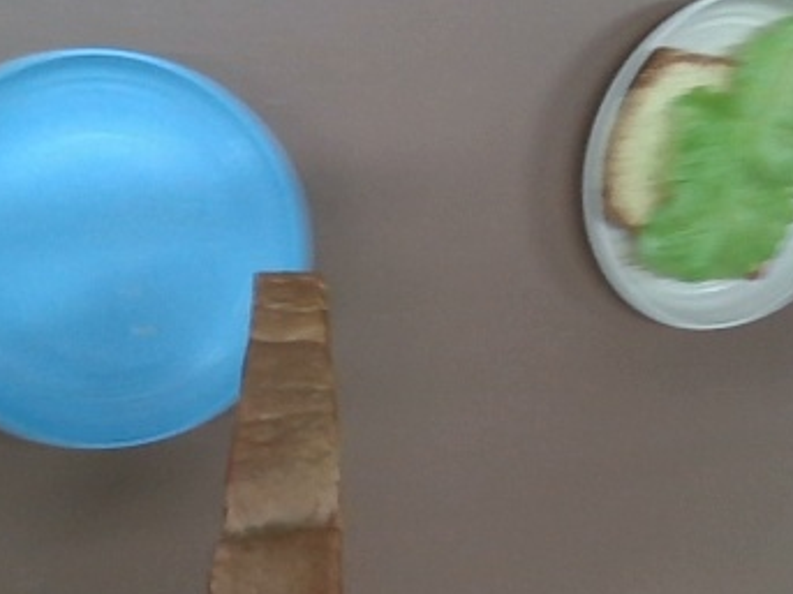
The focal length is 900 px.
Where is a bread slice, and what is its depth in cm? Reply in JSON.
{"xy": [671, 70], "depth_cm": 49.0}
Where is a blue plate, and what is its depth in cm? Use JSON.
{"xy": [84, 209], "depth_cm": 44.4}
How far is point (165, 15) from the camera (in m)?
0.432
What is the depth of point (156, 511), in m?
0.517
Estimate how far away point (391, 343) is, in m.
0.523
